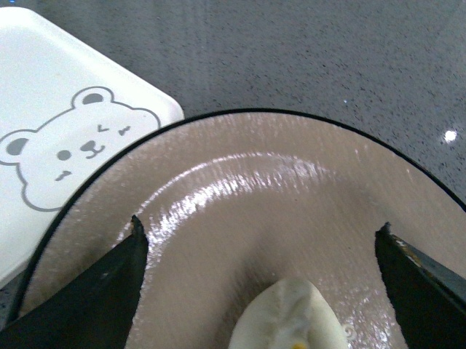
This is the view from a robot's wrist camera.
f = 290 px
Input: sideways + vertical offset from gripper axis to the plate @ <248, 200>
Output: right by 0.1 centimeters and down by 2.6 centimeters
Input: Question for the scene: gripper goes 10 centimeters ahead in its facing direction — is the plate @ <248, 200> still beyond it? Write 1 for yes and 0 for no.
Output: 0
